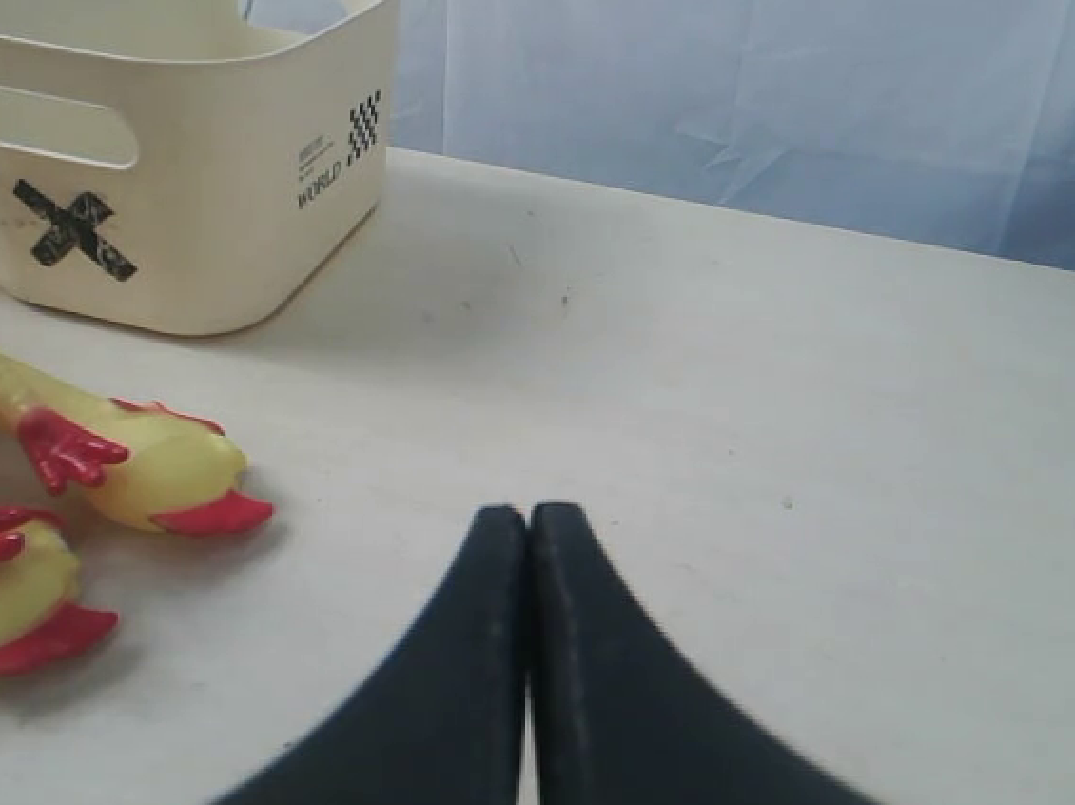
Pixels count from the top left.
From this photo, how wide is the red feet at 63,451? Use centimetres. around 2.3 centimetres
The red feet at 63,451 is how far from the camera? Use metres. around 0.308 metres
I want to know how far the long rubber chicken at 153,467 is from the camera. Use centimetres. around 33.0 centimetres
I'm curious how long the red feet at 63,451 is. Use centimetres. around 3.4 centimetres
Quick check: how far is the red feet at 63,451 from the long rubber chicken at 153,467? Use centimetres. around 3.1 centimetres
